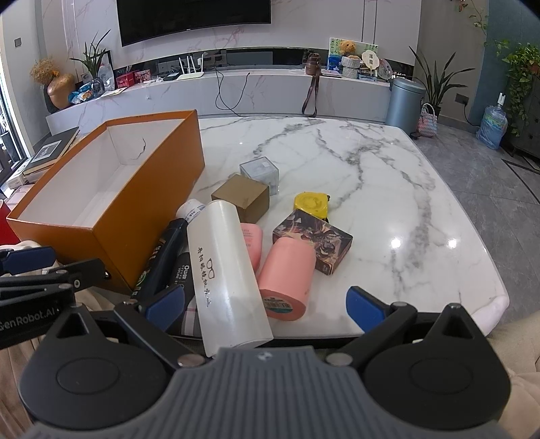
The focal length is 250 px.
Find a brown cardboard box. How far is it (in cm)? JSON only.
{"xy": [250, 196], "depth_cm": 32.4}
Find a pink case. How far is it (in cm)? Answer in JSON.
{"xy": [286, 276], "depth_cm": 23.0}
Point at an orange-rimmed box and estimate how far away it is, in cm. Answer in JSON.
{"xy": [98, 191], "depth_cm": 41.5}
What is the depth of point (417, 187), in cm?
41.2
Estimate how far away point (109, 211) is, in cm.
20.6
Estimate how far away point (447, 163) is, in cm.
128.3
